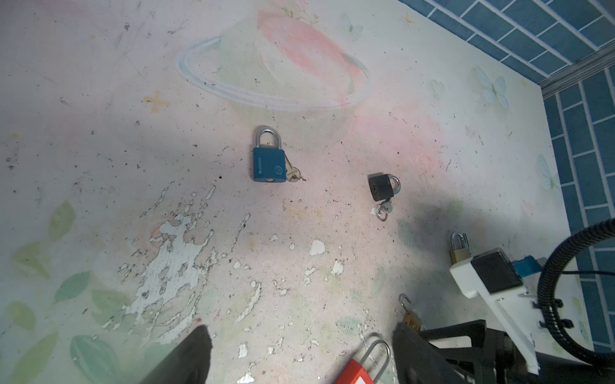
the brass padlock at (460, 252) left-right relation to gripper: Right
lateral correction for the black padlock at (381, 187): Right
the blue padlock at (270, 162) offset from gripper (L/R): Left 3.0 centimetres
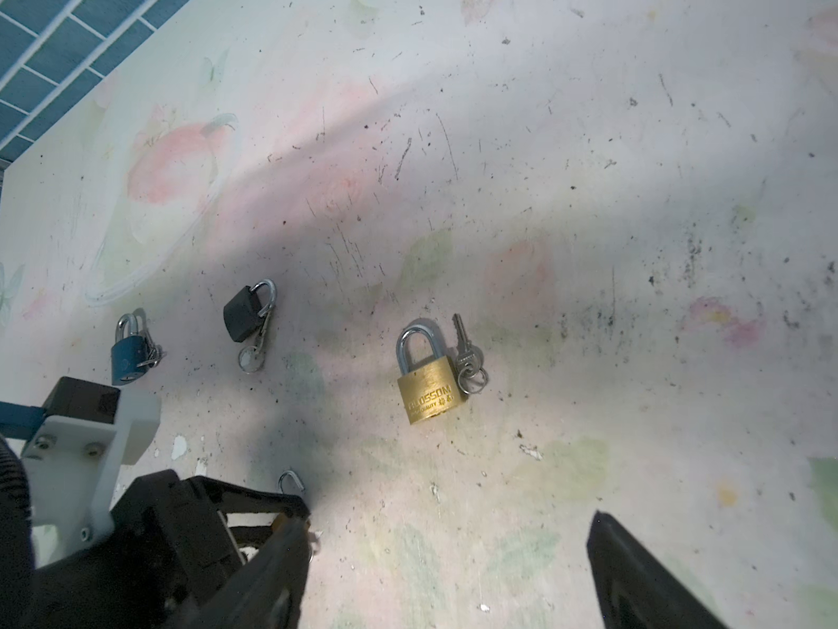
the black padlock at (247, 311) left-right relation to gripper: Left
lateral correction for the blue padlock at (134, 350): Left
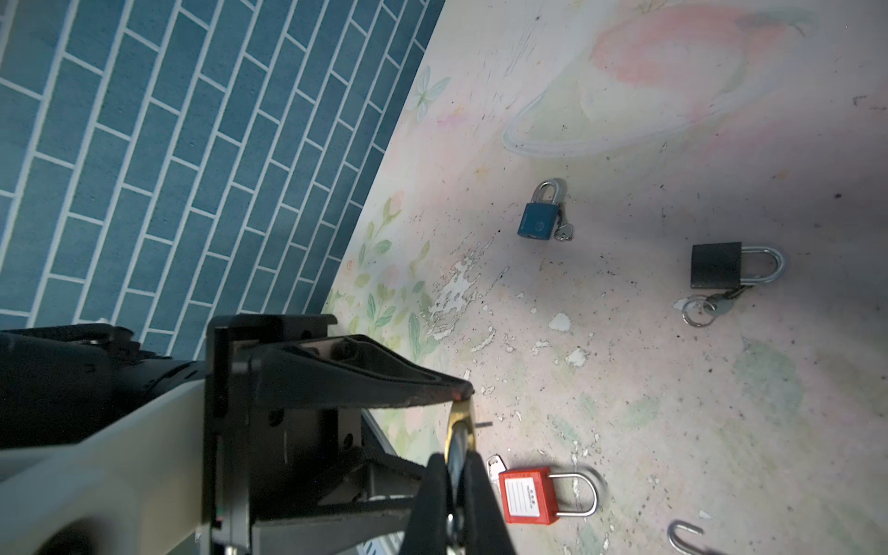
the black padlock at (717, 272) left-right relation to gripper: Right
